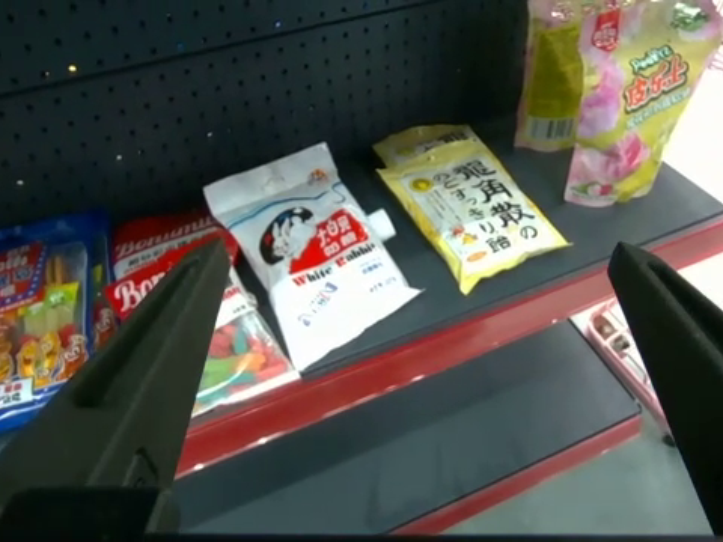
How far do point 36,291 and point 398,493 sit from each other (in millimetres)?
537

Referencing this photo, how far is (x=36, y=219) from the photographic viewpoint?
545 millimetres

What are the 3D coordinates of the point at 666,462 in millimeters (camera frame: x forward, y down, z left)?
(819, 330, -523)

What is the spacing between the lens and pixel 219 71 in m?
0.517

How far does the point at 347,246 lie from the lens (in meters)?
0.480

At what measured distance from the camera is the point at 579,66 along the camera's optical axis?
55.0 centimetres

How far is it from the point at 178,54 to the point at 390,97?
0.244 metres

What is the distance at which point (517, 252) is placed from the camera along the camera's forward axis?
19.39 inches

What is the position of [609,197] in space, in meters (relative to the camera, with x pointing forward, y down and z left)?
(0.548, -0.082, -0.279)

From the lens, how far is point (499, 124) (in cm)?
66.4

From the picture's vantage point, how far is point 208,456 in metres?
0.420

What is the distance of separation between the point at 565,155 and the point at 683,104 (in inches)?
5.42

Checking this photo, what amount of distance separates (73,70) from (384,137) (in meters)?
0.344

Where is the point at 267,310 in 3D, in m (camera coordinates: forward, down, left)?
(0.470, 0.038, 0.088)

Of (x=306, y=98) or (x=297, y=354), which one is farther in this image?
(x=306, y=98)

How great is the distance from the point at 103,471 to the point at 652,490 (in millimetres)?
954

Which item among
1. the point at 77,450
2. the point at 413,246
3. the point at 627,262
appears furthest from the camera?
the point at 413,246

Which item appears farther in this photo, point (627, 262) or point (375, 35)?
point (375, 35)

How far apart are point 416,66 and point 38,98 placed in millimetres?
393

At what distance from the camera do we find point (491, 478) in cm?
73.6

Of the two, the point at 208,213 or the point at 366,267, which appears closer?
the point at 366,267

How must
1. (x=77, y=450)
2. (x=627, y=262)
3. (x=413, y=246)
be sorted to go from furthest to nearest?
(x=413, y=246) > (x=627, y=262) > (x=77, y=450)

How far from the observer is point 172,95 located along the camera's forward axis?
1.688 feet
